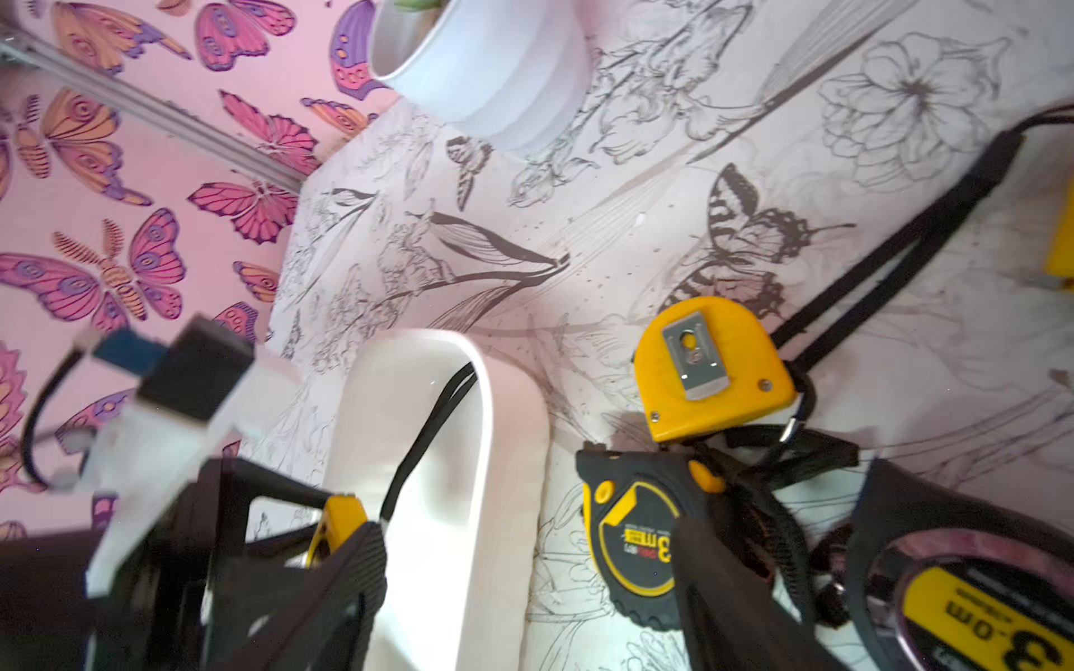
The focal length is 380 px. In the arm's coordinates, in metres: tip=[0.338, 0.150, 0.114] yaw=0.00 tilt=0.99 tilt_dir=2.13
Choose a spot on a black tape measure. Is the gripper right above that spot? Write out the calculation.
Black tape measure: pixel (643, 487)
Where the gripper would land: (651, 515)
Offset right in the image ≈ -0.003 m
Offset up in the image ≈ 0.010 m
Image right, in the arm's axes = (cos(yaw), sin(yaw)) = (cos(0.00), sin(0.00)) = (1.000, 0.000)
Image up, in the arm's axes = (-sin(yaw), cos(yaw)) = (0.000, 1.000)
Move = offset right × image right + offset up × image up = -0.003 × (1.000, 0.000) + 0.010 × (0.000, 1.000) = (-0.003, 0.010) m
New position = tip + move = (0.338, 0.150) + (-0.003, 0.010) = (0.335, 0.160) m
Distance to move = √((-0.003)² + 0.010²) = 0.010 m
Lined up (within 0.02 m)? 0.010 < 0.02, so yes
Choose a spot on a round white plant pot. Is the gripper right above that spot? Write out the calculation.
Round white plant pot: pixel (498, 68)
Where the gripper would land: (651, 515)
Offset right in the image ≈ -0.052 m
Offset up in the image ≈ 0.223 m
Image right, in the arm's axes = (cos(yaw), sin(yaw)) = (cos(0.00), sin(0.00)) = (1.000, 0.000)
Image up, in the arm's axes = (-sin(yaw), cos(yaw)) = (0.000, 1.000)
Move = offset right × image right + offset up × image up = -0.052 × (1.000, 0.000) + 0.223 × (0.000, 1.000) = (-0.052, 0.223) m
New position = tip + move = (0.338, 0.150) + (-0.052, 0.223) = (0.286, 0.373) m
Distance to move = √((-0.052)² + 0.223²) = 0.229 m
Lined up (within 0.02 m)? 0.229 ≥ 0.02, so no
